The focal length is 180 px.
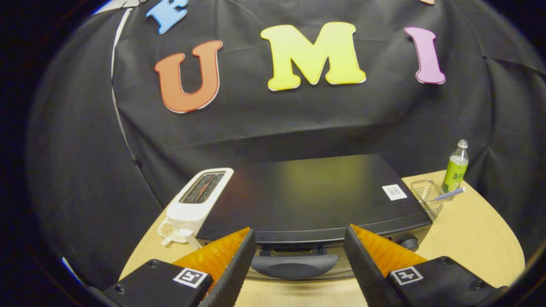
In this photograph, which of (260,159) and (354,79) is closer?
(354,79)

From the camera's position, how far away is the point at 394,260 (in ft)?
0.236

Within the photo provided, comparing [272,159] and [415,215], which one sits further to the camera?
[272,159]

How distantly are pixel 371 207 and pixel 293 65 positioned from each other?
0.557 meters

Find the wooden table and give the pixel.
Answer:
(471, 230)

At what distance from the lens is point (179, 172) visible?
732 mm

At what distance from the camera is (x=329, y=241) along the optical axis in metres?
0.186

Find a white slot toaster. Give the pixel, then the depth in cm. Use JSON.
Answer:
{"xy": [198, 196], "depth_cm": 37.1}

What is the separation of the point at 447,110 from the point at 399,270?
0.866 m

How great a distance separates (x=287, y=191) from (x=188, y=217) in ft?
0.668

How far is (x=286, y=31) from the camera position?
1.680ft

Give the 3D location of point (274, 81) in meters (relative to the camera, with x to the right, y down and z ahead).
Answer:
(-0.001, -0.284, 0.585)

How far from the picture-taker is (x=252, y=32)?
524mm

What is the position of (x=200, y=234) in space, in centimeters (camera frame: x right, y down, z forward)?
(-11.0, 13.2, 22.7)

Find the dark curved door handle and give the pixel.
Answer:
(294, 265)

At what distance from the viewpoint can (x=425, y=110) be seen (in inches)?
20.71

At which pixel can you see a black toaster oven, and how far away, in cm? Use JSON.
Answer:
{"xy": [312, 193], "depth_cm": 28.2}

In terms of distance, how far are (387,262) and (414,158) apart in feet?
2.459

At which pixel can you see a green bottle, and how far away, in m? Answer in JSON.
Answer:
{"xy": [456, 168], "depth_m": 0.297}

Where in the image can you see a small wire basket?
(427, 195)

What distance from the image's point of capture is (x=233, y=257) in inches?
3.88

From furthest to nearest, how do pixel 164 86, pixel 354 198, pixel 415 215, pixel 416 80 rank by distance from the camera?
pixel 164 86 → pixel 416 80 → pixel 354 198 → pixel 415 215

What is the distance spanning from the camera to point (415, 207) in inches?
7.43
